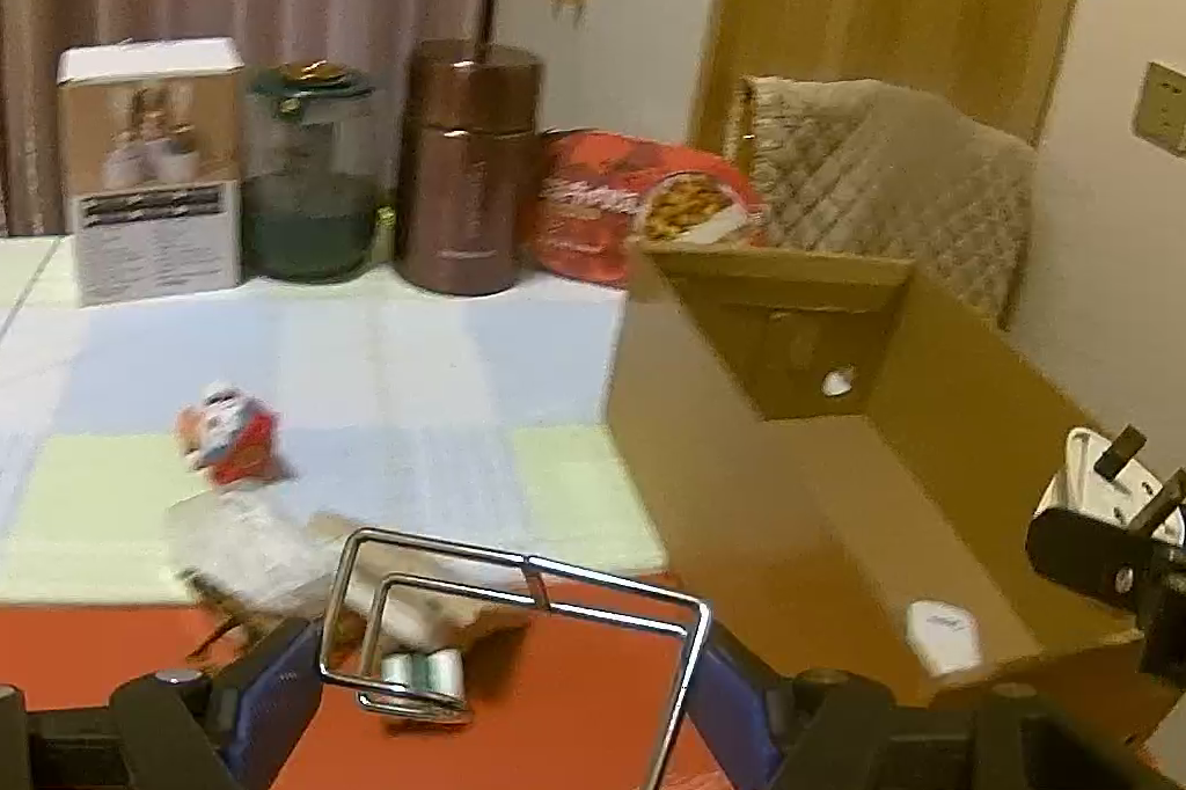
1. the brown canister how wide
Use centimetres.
About 11.3 centimeters.
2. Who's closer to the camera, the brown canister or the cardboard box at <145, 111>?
The cardboard box.
